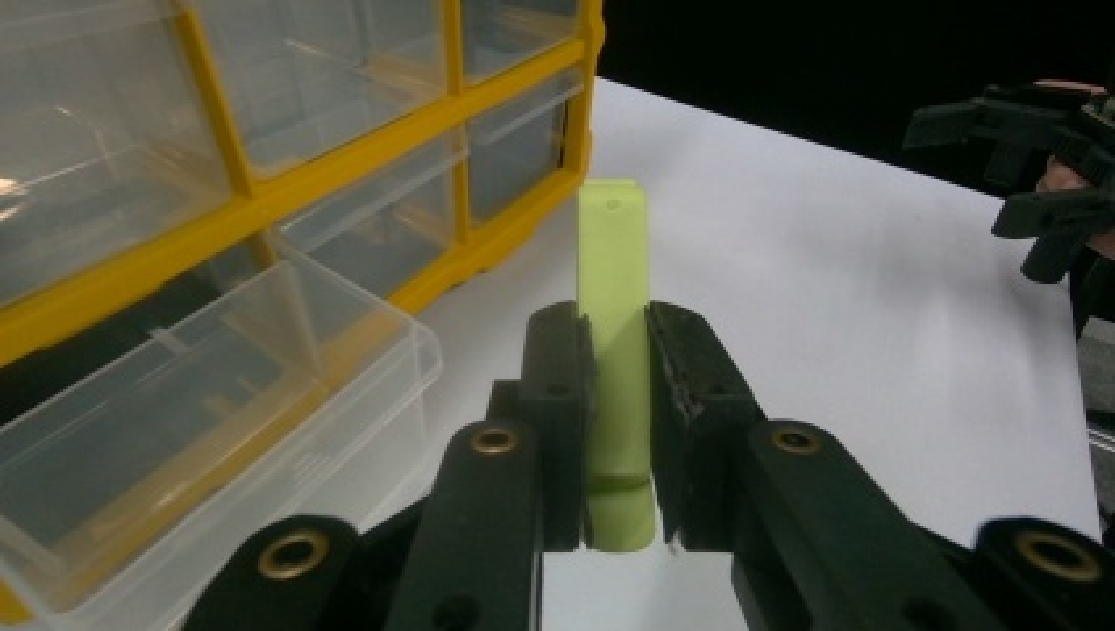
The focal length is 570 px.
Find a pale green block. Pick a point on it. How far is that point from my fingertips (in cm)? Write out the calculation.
Where the fingertips would meet: pixel (609, 348), depth ≈ 11.2 cm
Pale green block: pixel (614, 274), depth ≈ 9.0 cm
Forward = object depth - fingertip depth = 9.0 - 11.2 = -2.2 cm
Right of the fingertips ≈ -0.1 cm
Down from the fingertips ≈ -1.3 cm
Total distance = √(forward² + right² + down²) = √((-2.2)² + (-0.1)² + (-1.3)²) = 2.6 cm
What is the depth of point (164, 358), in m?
0.191
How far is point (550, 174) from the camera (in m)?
0.424
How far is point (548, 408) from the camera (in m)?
0.072
